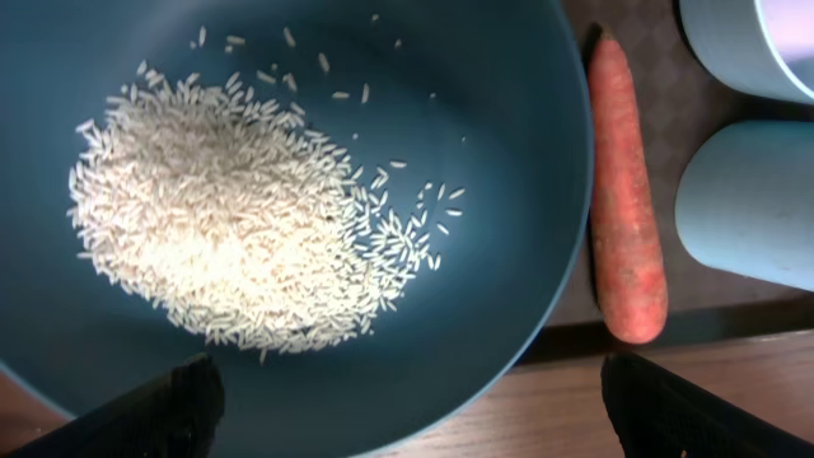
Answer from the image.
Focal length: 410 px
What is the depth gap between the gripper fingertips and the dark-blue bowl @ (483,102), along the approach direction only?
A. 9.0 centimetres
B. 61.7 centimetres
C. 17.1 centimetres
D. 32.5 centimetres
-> A
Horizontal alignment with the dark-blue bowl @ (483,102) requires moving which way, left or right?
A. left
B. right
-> B
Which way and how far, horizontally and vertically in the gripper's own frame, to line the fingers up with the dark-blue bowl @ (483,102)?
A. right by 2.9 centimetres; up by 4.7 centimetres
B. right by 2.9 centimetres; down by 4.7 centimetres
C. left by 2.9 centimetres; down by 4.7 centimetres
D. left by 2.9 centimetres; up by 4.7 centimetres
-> A
